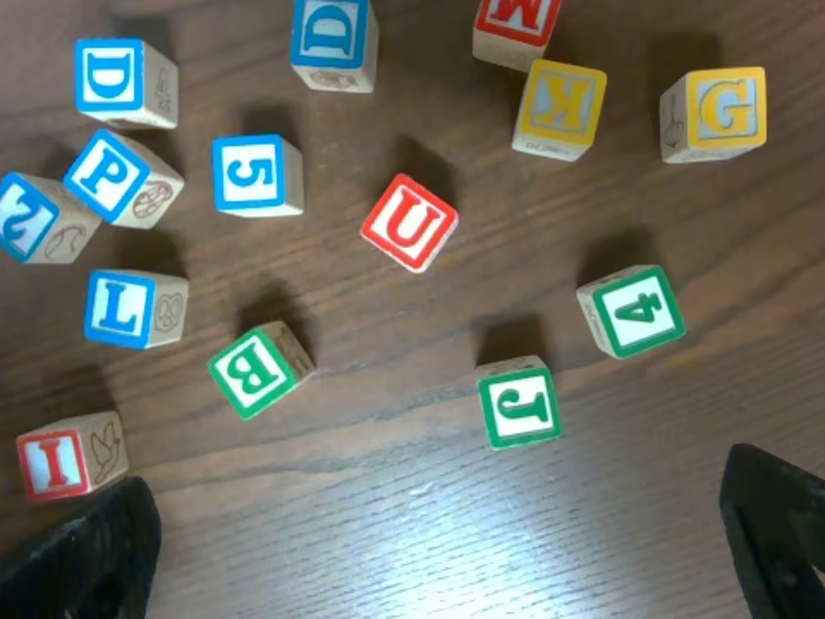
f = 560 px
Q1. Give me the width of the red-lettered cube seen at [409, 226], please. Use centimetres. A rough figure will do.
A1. 3 cm, roughly.

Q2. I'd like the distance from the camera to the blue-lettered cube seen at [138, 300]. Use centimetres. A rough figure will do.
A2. Somewhere near 24 cm.

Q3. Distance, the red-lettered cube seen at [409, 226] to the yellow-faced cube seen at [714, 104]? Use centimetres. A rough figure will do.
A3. ~13 cm

